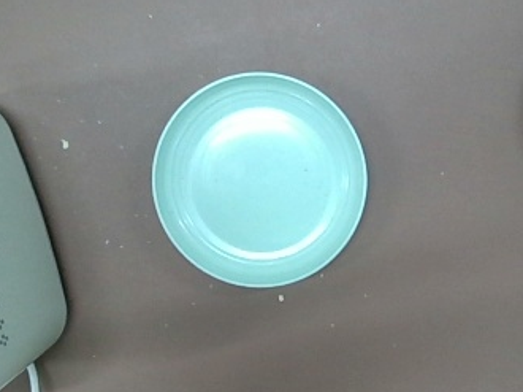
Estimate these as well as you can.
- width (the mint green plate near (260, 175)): 20 cm
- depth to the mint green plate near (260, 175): 58 cm
